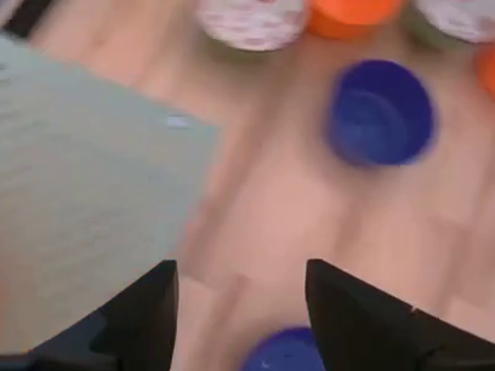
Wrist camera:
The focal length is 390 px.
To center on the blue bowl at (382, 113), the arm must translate right.
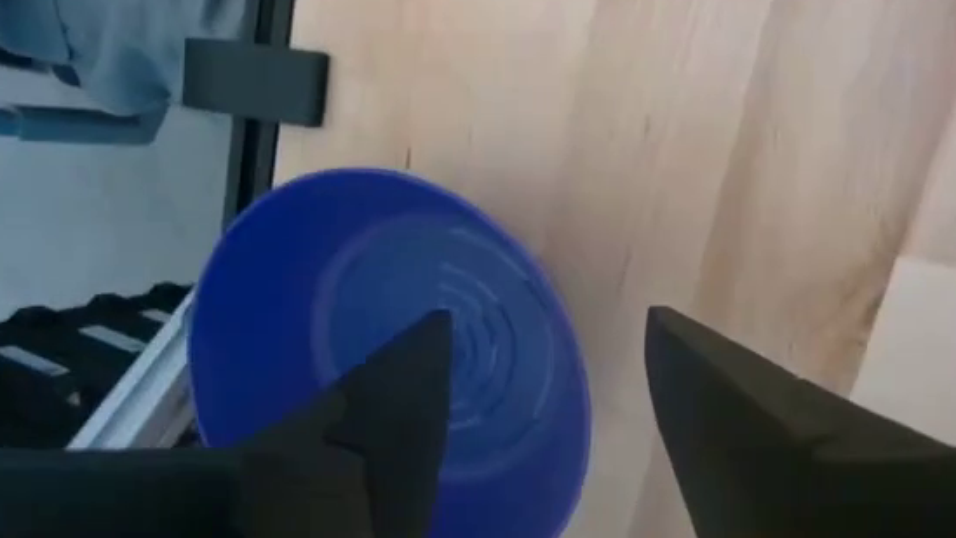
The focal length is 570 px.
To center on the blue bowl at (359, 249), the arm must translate left.
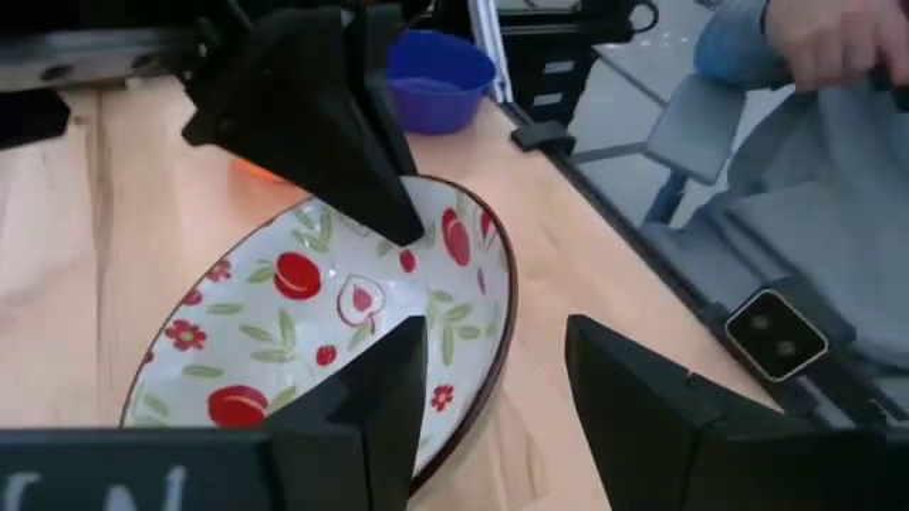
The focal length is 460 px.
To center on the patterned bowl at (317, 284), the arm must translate left.
